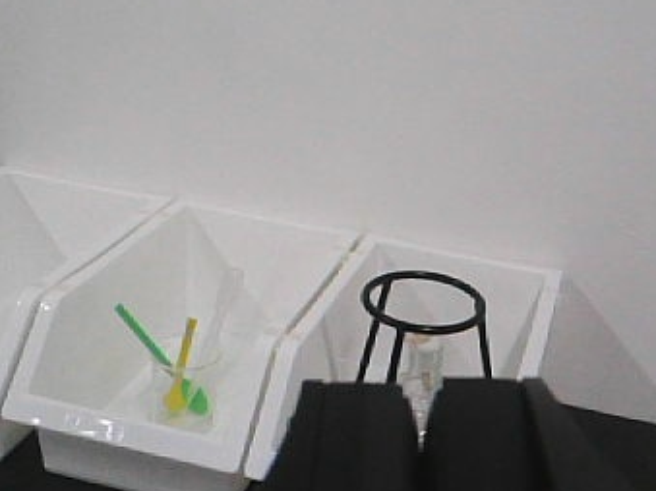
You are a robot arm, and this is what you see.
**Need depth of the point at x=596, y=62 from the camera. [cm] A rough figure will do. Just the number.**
66

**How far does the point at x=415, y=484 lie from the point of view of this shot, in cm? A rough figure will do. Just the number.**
10

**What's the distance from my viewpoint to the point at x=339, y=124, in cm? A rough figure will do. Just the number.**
73

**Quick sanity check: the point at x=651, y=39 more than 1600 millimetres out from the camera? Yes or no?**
no

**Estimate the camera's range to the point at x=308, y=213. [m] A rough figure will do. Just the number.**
0.77

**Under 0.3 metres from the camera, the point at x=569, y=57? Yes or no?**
no

